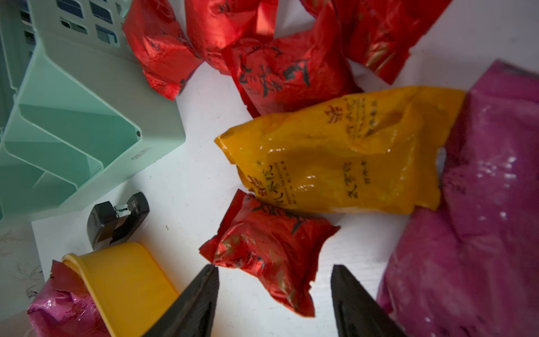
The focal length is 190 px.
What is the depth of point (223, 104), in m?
0.164
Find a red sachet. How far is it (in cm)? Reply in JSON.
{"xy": [266, 241], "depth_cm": 10.7}
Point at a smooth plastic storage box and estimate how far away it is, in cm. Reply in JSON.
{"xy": [90, 125], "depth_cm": 19.6}
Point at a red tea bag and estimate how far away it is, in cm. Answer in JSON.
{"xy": [290, 73], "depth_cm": 9.2}
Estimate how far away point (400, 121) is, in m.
0.076
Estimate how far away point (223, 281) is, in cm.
18.3
